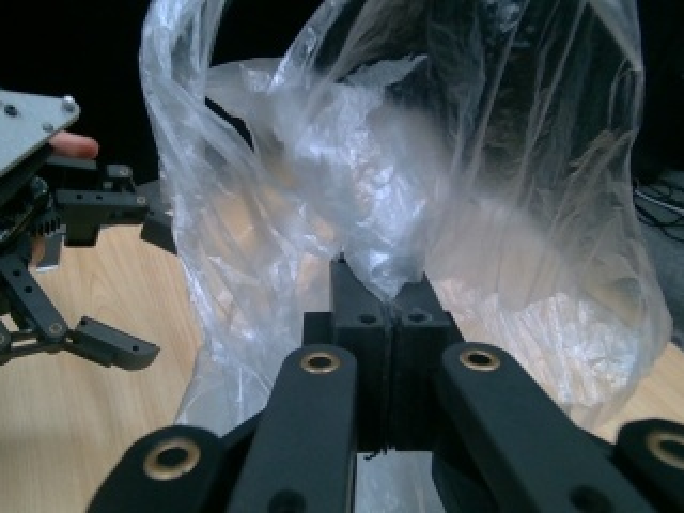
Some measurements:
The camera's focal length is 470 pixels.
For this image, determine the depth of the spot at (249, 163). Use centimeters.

12 centimetres

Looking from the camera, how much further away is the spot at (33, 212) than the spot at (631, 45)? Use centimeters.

13 centimetres

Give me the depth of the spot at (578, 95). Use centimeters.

11 centimetres

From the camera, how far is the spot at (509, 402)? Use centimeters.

6 centimetres

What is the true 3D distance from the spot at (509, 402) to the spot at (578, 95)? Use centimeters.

8 centimetres

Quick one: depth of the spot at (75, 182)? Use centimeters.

26 centimetres

